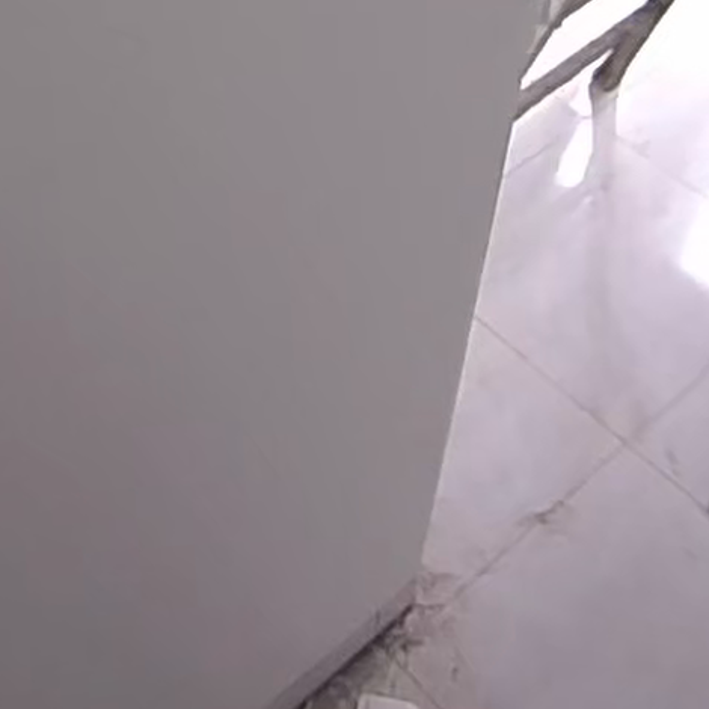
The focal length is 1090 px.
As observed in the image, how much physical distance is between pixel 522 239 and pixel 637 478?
0.622m

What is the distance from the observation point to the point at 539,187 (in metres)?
2.194

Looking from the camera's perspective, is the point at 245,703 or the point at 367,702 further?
the point at 367,702

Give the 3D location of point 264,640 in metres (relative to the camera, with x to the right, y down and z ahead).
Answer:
(-0.116, 0.357, 1.410)

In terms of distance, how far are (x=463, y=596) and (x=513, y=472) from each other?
204mm

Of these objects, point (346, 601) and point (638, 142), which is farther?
point (638, 142)

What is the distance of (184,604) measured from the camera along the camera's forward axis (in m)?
1.354

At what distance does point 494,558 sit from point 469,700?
20.4 cm

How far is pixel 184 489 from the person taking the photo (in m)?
1.341

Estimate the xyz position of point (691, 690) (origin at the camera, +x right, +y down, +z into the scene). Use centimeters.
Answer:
(44.7, 44.8, 160.0)

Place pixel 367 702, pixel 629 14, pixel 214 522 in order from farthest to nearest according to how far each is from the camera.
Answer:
pixel 629 14, pixel 367 702, pixel 214 522

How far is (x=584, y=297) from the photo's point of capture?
213.8cm

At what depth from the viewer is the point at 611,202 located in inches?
85.28

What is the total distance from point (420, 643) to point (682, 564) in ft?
1.291

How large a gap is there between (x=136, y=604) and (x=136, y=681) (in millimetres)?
93

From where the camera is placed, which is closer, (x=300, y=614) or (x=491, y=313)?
(x=300, y=614)

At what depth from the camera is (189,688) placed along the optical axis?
136.9 centimetres

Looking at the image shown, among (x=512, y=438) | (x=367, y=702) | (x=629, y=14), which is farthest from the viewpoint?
(x=629, y=14)

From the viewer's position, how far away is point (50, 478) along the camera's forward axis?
1257 millimetres

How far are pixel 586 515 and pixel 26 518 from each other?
86.0cm

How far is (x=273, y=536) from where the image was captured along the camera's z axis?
139.6 centimetres

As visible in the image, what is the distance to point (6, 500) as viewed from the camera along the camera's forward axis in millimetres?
1227

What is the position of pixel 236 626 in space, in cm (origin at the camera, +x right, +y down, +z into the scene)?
(-15.0, 33.8, 139.1)
